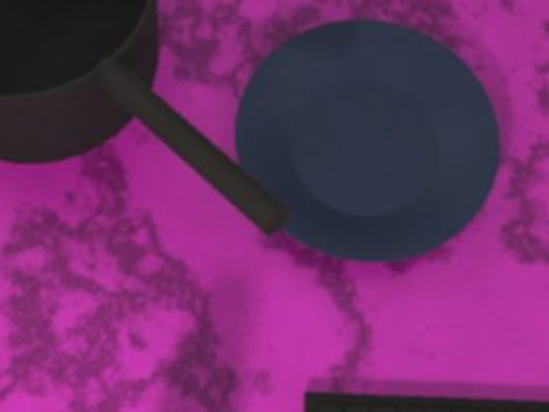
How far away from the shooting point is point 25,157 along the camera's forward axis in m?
0.848

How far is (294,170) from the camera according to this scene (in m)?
0.865

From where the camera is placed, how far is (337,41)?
894 mm

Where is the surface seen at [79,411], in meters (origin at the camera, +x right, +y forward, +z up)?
(-0.138, 0.793, -0.145)

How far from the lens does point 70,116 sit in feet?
2.620

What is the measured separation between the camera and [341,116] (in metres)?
0.884

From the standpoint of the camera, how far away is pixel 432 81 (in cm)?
89.1

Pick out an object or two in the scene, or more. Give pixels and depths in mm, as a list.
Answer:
- pot [34,16]: 902 mm
- plate [369,140]: 878 mm

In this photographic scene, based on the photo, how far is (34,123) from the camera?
2.602 ft

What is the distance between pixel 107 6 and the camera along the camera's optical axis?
90.9cm
